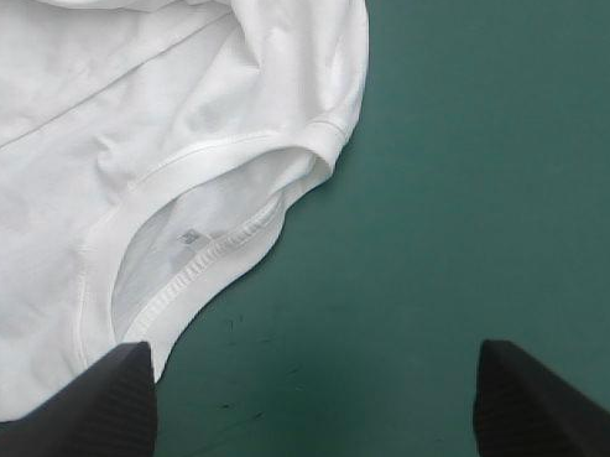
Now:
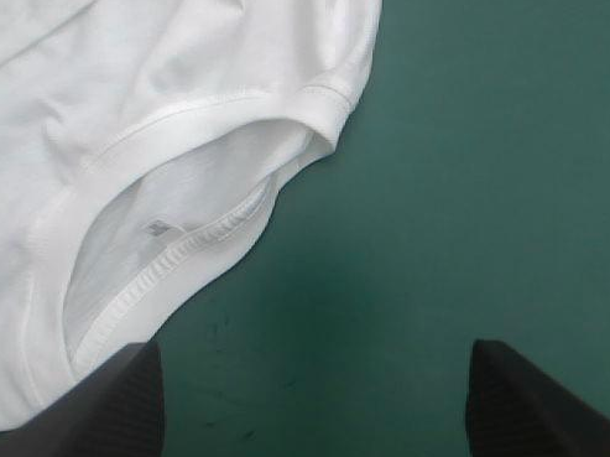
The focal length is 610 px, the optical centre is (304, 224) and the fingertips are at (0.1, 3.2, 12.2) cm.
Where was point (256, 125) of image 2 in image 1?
[269, 154]
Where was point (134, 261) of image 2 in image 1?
[169, 266]
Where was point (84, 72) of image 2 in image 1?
[131, 117]
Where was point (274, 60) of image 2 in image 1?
[283, 107]
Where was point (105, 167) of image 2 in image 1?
[147, 190]
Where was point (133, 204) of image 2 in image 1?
[168, 219]
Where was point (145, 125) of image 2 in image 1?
[180, 157]
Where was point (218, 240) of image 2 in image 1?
[240, 245]
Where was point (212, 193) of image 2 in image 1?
[233, 210]
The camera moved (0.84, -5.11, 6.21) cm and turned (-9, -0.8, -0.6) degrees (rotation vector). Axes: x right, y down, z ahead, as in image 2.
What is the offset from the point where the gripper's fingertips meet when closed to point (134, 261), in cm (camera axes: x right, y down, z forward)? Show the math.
In image 1: (169, 266)
Lens distortion: small
Corrected for the turn = (169, 266) rotated by (9, 0.8, 0.6) degrees = (178, 169)
Shift in y = 169 − 261 = -92 px
Pixels from centre = 169 − 224 = -55 px
Depth = (focal length × move down − pixels from centre × move ahead) / shift = (610 × (-5.11) − (-55) × 6.21) / (-92) = (-3117.1 − (-341.55)) / (-92) = -2775.55 / (-92) = 30.2 cm
Right of the camera = (x − centre x) × depth / focal length = (134 − 304) × 30.2 / 610 = -8.4 cm
Down from the camera = (y − centre y) × depth / focal length = (261 − 224) × 30.2 / 610 = 1.8 cm
Offset = (right, down, depth) − fingertips = (-8.4, 1.8, 30.2) − (0.1, 3.2, 12.2) = (-8.5, -1.4, 18.0) cm
Is that point where the fingertips would close? no
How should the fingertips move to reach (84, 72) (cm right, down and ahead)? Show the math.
In image 1: (131, 117)
Lens distortion: small
Corrected for the turn = (131, 117) rotated by (9, 0.8, 0.6) degrees = (135, 13)
Shift in y = 13 − 72 = -59 px
Pixels from centre = 13 − 224 = -211 px
Depth = (focal length × move down − pixels from centre × move ahead) / shift = (610 × (-5.11) − (-211) × 6.21) / (-59) = (-3117.1 − (-1310.31)) / (-59) = -1806.79 / (-59) = 30.6 cm
Right of the camera = (x − centre x) × depth / focal length = (84 − 304) × 30.6 / 610 = -11.0 cm
Down from the camera = (y − centre y) × depth / focal length = (72 − 224) × 30.6 / 610 = -7.6 cm
Offset = (right, down, depth) − fingertips = (-11.0, -7.6, 30.6) − (0.1, 3.2, 12.2) = (-11.1, -10.8, 18.4) cm
Is that point where the fingertips would close? no
